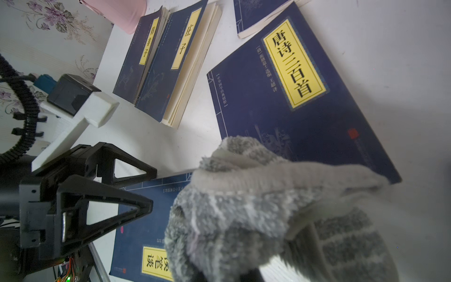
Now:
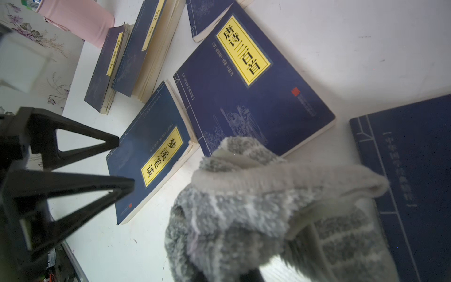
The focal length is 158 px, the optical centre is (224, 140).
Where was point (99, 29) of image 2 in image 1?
[131, 14]
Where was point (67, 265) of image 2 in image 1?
[87, 253]
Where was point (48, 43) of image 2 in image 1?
[78, 25]
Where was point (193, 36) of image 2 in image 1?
[238, 31]
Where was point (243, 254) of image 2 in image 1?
on the gripper
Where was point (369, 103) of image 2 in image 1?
out of view
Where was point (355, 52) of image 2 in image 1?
out of view
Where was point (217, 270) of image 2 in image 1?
on the gripper
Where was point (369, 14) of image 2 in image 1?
out of view
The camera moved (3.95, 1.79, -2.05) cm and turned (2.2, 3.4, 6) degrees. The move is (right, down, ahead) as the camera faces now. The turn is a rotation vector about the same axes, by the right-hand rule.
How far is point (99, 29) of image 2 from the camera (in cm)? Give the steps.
In image 1: (131, 14)
Lens distortion: small, but non-square pixels can throw off triangulation
Estimated depth ≈ 39.1 cm
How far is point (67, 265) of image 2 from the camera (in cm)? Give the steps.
In image 1: (87, 253)
Lens distortion: small, but non-square pixels can throw off triangulation
Estimated depth ≈ 31.6 cm
